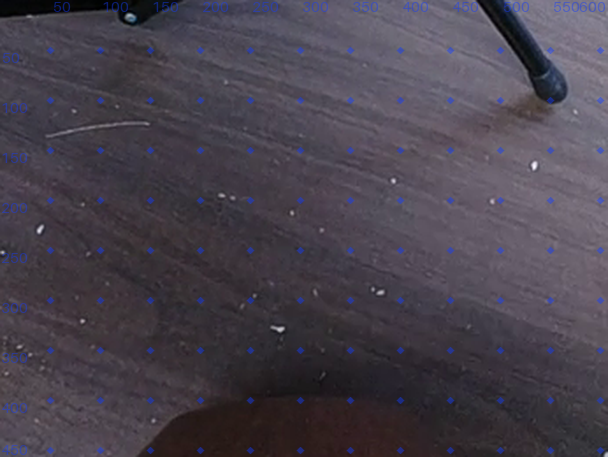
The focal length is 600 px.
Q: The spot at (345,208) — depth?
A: 0.280 m
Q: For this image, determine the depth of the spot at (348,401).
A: 0.235 m
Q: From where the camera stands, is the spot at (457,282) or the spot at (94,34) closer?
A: the spot at (457,282)
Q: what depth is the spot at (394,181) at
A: 0.288 m
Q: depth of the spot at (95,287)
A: 0.254 m
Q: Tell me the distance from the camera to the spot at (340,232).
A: 0.274 m
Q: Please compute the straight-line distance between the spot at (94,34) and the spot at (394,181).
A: 0.192 m
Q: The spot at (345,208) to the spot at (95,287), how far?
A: 0.120 m
